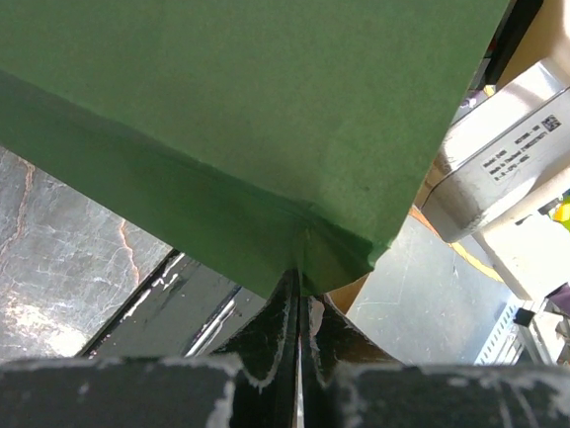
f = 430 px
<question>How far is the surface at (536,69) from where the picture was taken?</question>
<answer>100 mm</answer>
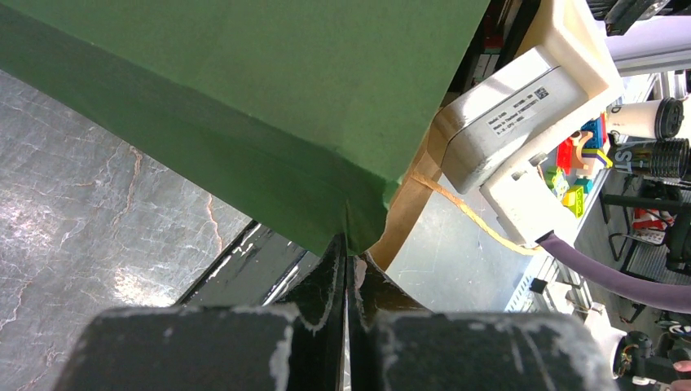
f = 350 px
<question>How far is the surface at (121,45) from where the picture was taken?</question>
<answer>111 mm</answer>
